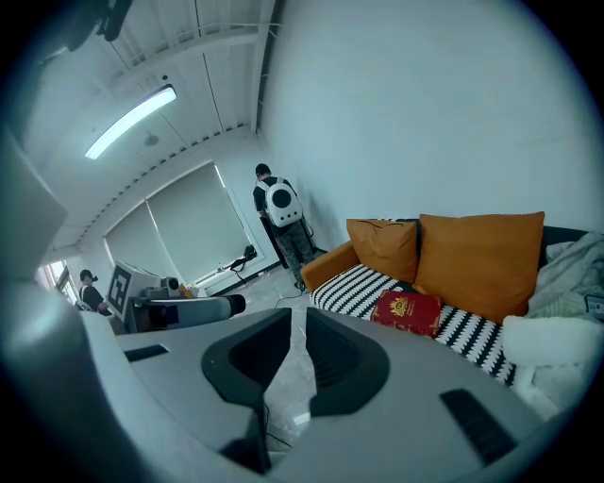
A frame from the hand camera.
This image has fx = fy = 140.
what's the real distance the book near (408, 312) to the spot at pixel (289, 160)
[meters] Roughly is fine. Digits only. 2.1
Find the depth of the book near (408, 312). [meters] Roughly is fine. Digits only. 0.5
What distance separates the spot at pixel (327, 134) from the spot at pixel (306, 218) (meters)? Roughly is fine. Digits only. 1.5
What's the distance from my viewpoint to the spot at pixel (306, 218) (meters)? Roughly is fine. Digits only. 2.4
For the spot at pixel (177, 217) and the spot at pixel (289, 160), whose distance to the camera is larger? spot at pixel (177, 217)
Looking at this photo, what's the depth of the spot at pixel (327, 134) (meters)? Roughly is fine. Digits only. 1.0
Report the depth value at the spot at pixel (175, 274). [meters] Roughly is fine. Digits only. 2.4
